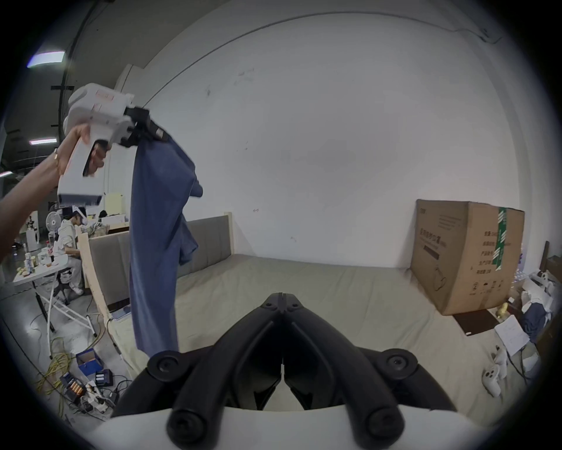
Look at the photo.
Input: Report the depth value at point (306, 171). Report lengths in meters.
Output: 1.193 meters
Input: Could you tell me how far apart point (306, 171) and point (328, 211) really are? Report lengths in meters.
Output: 0.339 meters
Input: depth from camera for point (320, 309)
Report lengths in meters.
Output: 0.658 meters
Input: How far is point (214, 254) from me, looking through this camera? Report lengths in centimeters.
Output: 126.6 centimeters
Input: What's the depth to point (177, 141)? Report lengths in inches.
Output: 67.3 inches
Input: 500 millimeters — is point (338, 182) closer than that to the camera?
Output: nope
